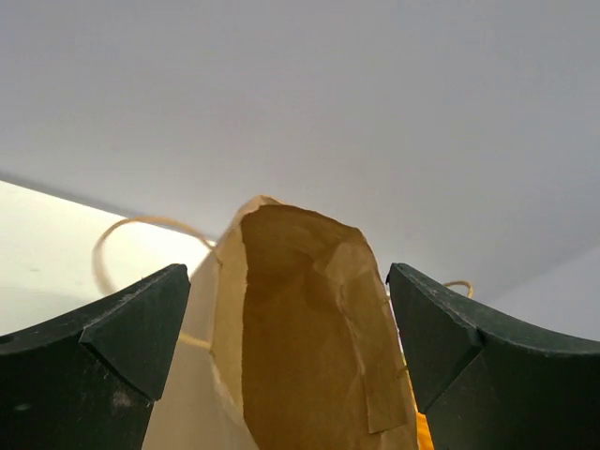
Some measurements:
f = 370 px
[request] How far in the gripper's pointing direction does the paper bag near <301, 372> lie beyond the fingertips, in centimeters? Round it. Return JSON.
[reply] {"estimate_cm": 6}
